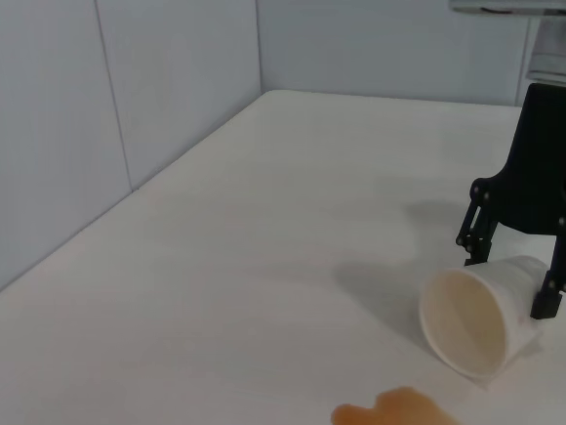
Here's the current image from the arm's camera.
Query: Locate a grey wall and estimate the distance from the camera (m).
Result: x=121, y=104, 0.645 m
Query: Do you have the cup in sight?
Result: Yes
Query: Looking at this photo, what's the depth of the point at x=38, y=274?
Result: Around 0.541 m
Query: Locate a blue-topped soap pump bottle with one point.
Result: I can't spot any blue-topped soap pump bottle.
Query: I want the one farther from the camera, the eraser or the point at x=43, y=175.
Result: This photo doesn't show any eraser.
